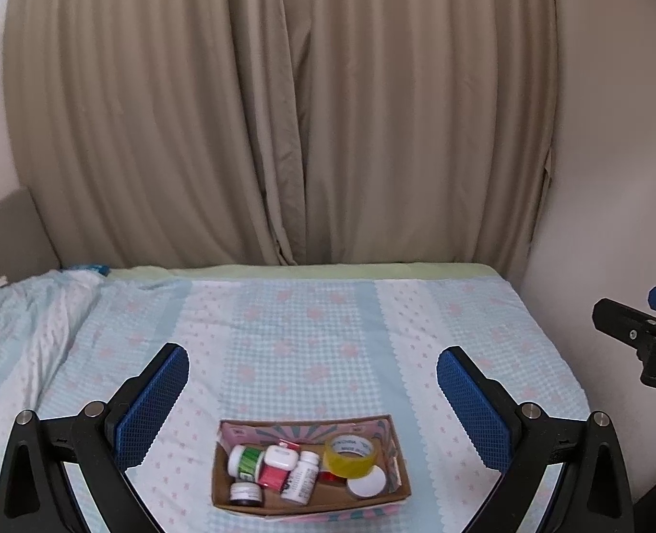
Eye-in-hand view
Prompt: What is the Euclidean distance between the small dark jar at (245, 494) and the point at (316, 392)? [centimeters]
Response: Around 27.7 cm, point to point.

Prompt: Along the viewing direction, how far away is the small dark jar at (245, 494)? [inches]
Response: About 14.9 in.

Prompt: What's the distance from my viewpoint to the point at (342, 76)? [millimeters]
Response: 738 mm or so.

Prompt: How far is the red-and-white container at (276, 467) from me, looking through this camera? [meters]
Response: Somewhere near 0.423 m.

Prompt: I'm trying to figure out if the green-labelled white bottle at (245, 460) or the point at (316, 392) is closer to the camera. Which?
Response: The green-labelled white bottle at (245, 460) is in front.

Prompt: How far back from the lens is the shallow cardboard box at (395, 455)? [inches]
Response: 15.5 in.

